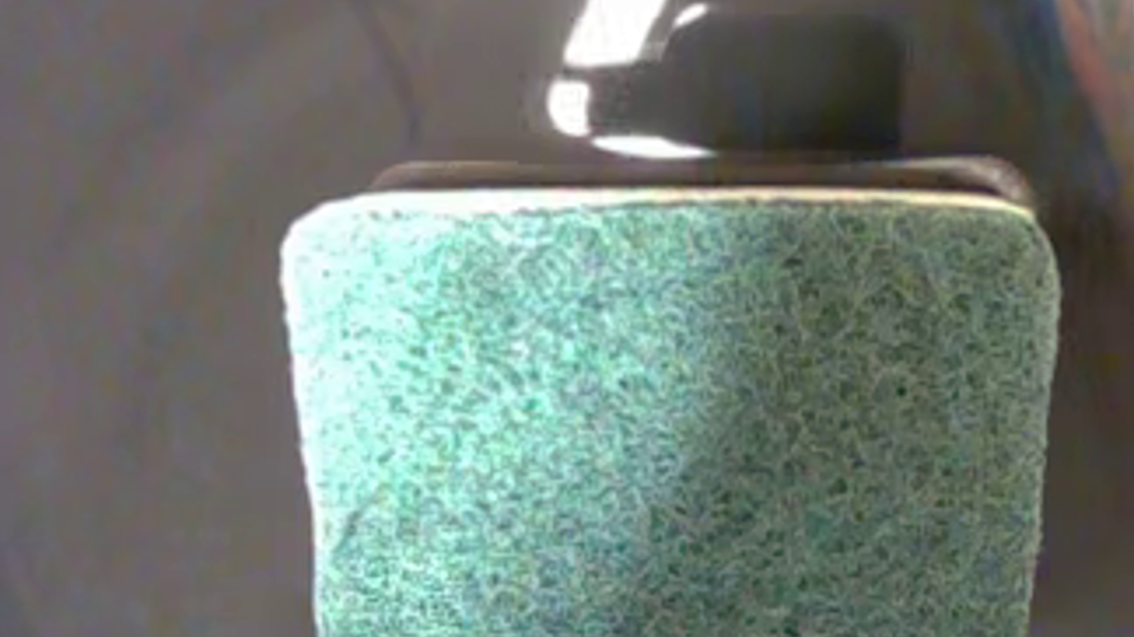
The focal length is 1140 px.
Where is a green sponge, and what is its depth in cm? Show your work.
Location: (670, 579)
Edge pixels: (316, 570), (1030, 570)
Size in pixels = 1030 - 316 = 714 px
Physical size ≈ 5.3 cm
Depth = focal length * physical size / size in pixels = 1140 * 5.3 / 714 = 8.5 cm
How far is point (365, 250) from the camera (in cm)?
7.8
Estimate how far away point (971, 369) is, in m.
0.080
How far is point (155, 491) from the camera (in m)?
0.121
